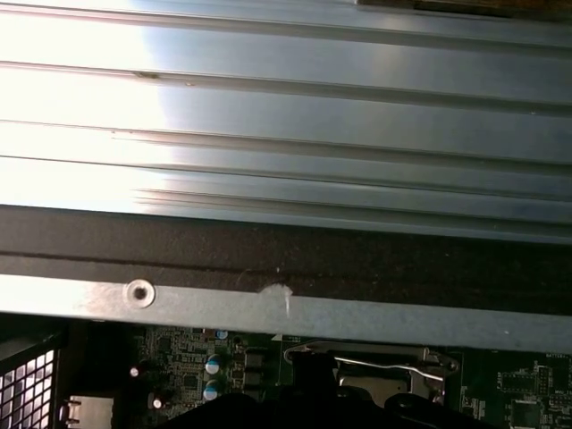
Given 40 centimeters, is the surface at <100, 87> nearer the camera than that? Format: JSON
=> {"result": true}
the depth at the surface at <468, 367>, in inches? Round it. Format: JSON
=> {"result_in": 8}
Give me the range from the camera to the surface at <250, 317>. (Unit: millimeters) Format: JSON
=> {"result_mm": 60}
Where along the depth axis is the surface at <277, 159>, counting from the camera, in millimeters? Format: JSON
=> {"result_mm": 236}
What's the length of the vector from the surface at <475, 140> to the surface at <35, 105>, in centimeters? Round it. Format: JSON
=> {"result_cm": 29}
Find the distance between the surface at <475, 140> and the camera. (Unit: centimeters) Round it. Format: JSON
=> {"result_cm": 23}
